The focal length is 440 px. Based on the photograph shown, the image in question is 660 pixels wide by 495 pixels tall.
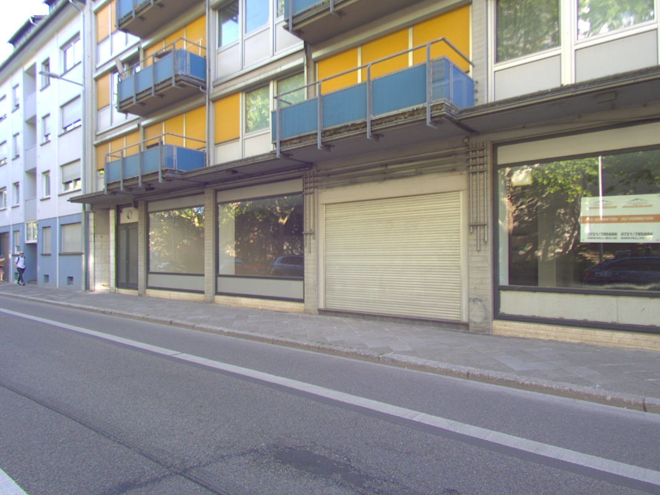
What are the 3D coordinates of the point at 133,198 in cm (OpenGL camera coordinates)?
(-730, 176, -1574)

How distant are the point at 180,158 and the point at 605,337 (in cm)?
1067

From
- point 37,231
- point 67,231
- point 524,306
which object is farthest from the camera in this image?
point 37,231

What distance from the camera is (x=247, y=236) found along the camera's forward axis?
63.1 ft

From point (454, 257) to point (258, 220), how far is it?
41.6 ft

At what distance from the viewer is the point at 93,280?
1770 centimetres

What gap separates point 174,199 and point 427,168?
8.85 meters

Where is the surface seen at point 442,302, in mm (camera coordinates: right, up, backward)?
(2177, -1026, -8684)

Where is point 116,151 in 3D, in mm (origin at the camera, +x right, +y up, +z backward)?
(-6947, 3030, -13739)

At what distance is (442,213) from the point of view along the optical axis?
870 centimetres

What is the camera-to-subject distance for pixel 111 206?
16.8 metres

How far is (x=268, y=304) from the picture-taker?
11489 millimetres

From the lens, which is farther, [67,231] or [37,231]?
[37,231]

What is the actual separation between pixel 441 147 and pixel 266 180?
15.9 ft

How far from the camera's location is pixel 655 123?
6758 millimetres

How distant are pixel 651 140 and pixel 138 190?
1321 cm

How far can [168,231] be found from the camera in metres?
16.0

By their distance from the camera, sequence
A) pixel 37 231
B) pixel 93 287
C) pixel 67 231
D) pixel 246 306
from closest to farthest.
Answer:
pixel 246 306
pixel 93 287
pixel 67 231
pixel 37 231

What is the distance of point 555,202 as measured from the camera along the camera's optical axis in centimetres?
1223

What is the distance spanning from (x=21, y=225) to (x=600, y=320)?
27289 millimetres

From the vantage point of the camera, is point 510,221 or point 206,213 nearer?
point 510,221

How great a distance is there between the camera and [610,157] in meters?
7.43

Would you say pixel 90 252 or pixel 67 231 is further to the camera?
pixel 67 231
